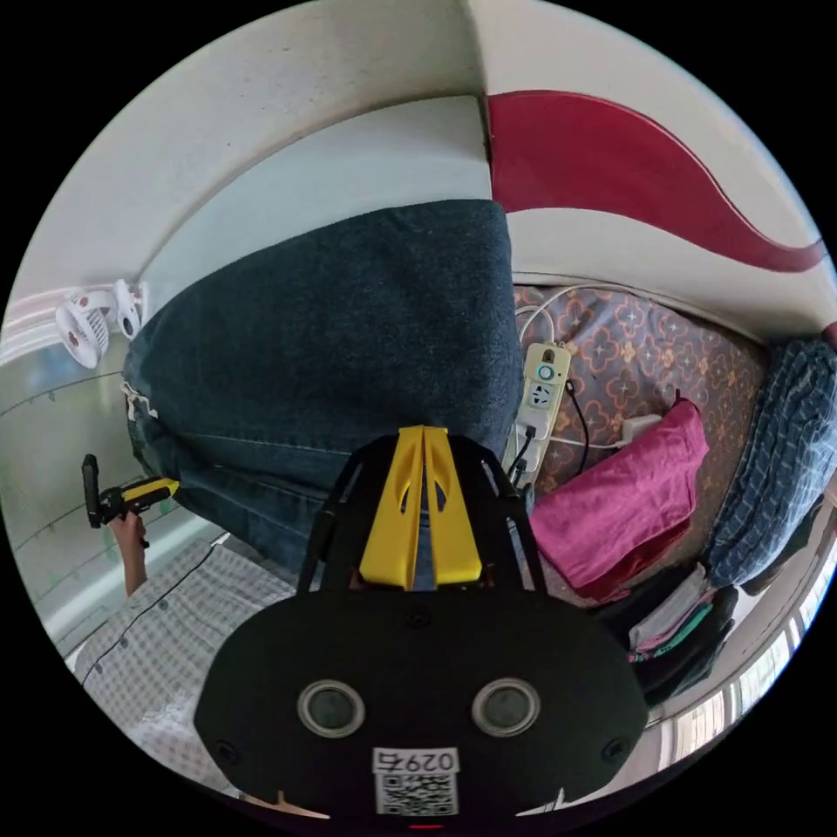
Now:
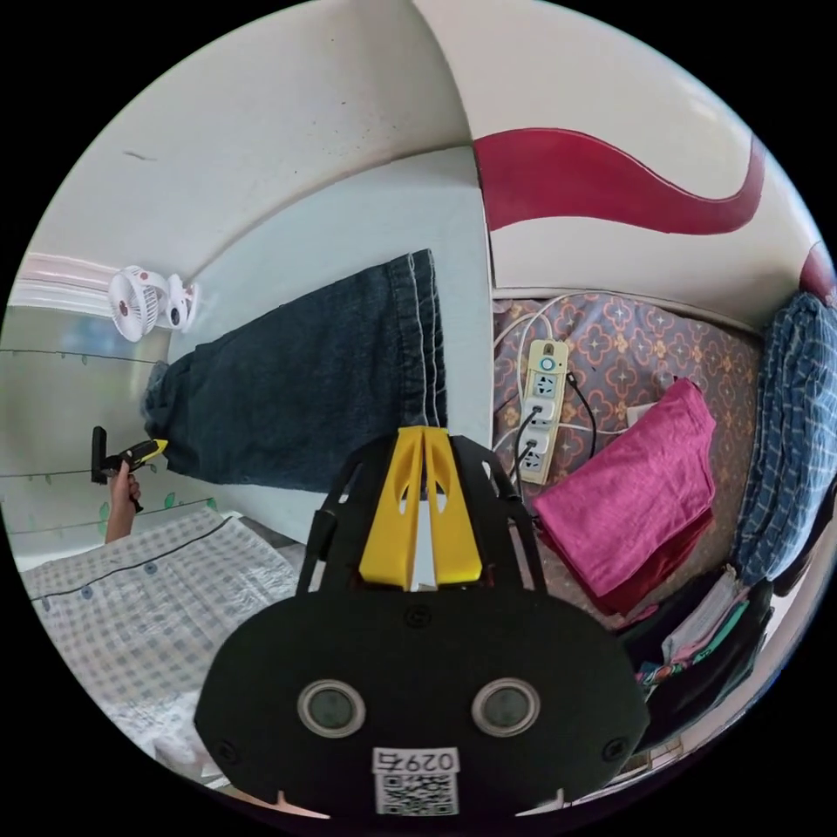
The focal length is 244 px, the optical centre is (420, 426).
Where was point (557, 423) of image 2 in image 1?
[549, 435]
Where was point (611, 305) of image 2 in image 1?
[624, 307]
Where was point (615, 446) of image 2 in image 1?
[606, 466]
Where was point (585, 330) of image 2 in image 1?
[591, 334]
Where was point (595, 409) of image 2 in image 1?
[591, 420]
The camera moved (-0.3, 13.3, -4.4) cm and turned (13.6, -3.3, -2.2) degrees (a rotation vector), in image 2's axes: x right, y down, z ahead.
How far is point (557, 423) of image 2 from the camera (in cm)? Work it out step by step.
Same point in image 1: (549, 435)
Lens distortion: too large to triangulate
Depth by eye ≈ 44.7 cm
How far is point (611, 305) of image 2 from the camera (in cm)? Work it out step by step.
Same point in image 1: (624, 307)
Lens distortion: too large to triangulate
Depth by eye ≈ 38.8 cm
